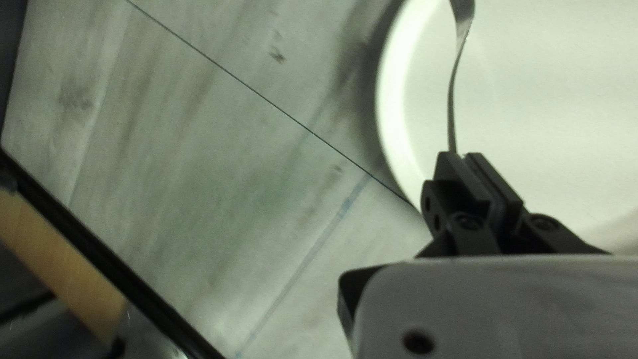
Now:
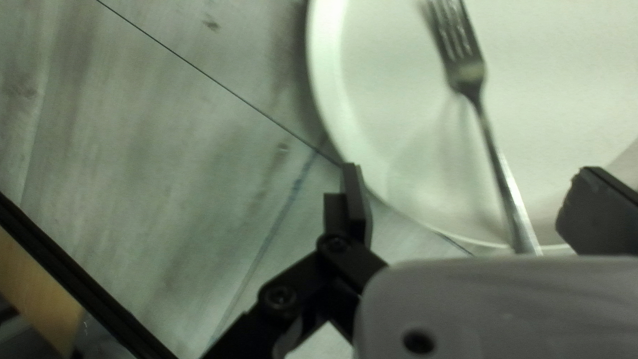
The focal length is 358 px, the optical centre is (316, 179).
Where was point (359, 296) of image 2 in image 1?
on the gripper
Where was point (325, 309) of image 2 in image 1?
on the gripper
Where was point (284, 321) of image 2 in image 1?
on the gripper
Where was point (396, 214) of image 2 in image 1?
hidden
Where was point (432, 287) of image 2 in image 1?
on the gripper
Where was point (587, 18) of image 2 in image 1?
out of view
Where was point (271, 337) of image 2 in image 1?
on the gripper
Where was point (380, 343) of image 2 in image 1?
on the gripper
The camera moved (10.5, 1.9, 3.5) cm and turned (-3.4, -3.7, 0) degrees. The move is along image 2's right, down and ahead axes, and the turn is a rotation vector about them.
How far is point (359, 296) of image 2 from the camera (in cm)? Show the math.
Same point in image 1: it moves with the camera, so can't triangulate
Estimated depth ≈ 8.2 cm
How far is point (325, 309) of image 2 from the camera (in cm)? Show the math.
Same point in image 1: it moves with the camera, so can't triangulate
Estimated depth ≈ 10.6 cm
